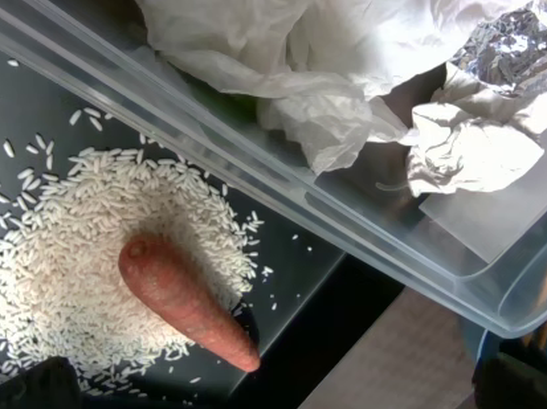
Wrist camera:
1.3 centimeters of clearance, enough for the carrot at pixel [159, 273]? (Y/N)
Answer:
N
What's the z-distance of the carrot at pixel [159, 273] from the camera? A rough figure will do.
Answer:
0.18 meters
